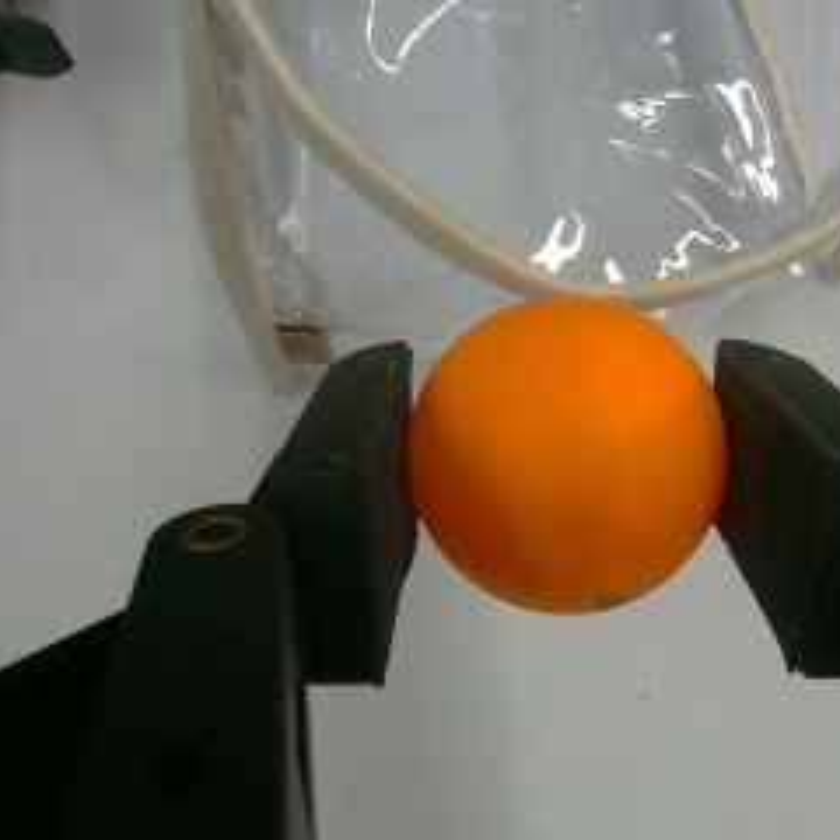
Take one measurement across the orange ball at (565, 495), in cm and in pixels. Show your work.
Real size ≈ 4.0 cm
Opposite edges: (565, 299), (565, 610)
Apparent size = 610 − 299 = 311 px
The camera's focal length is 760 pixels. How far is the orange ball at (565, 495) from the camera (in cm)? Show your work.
Depth = focal length × real size / apparent size = 760 × 4.0 / 311 = 9.8 cm
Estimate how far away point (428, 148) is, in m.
0.341
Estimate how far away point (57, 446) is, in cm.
32.2
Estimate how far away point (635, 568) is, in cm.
9.2
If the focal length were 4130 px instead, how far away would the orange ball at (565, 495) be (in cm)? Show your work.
Depth = focal length × real size / apparent size = 4130 × 4.0 / 311 = 53.1 cm
